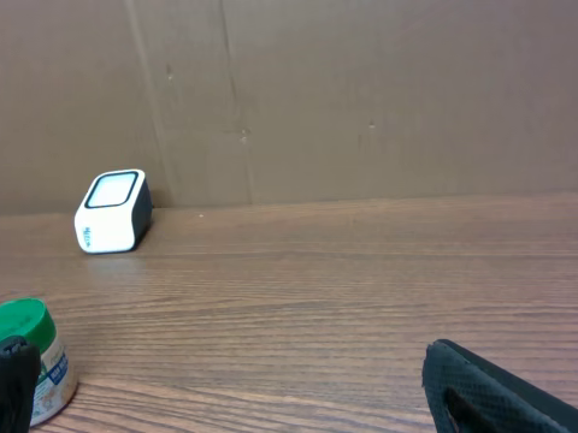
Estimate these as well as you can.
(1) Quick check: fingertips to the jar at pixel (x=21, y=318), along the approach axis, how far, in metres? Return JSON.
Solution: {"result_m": 0.176}
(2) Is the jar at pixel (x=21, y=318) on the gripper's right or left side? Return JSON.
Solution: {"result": "left"}
